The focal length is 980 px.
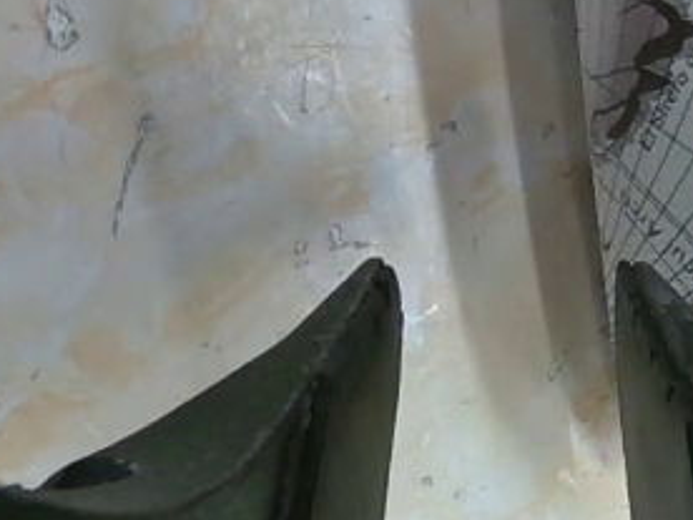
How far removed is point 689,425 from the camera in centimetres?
8.6

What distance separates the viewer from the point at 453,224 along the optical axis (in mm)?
182

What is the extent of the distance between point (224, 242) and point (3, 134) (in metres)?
0.037

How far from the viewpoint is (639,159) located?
14.6 centimetres

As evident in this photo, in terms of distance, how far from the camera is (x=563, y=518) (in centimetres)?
21.3

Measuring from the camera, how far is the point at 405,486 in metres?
0.193

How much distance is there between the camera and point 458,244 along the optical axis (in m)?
0.183

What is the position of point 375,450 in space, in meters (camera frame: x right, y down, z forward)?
(0.004, 0.024, 0.126)

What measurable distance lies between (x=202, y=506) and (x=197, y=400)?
0.034 meters

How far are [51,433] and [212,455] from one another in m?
0.086

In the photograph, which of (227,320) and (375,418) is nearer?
(375,418)

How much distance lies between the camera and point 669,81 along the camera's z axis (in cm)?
13.6

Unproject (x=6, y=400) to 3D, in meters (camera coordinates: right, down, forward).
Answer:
(-0.050, 0.020, 0.158)

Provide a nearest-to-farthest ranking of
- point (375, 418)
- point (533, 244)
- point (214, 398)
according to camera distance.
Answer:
point (214, 398), point (375, 418), point (533, 244)

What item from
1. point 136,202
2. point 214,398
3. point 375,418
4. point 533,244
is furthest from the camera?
point 533,244

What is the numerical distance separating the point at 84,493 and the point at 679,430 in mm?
52

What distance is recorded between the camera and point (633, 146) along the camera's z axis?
0.478 feet

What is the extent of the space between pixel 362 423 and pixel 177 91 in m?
0.065

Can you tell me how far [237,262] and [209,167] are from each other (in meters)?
0.017

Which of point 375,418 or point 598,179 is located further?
point 598,179

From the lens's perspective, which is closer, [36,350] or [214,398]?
[214,398]

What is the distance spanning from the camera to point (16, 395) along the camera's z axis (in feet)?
0.518

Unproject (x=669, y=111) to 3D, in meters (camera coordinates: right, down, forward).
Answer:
(0.047, -0.022, 0.138)
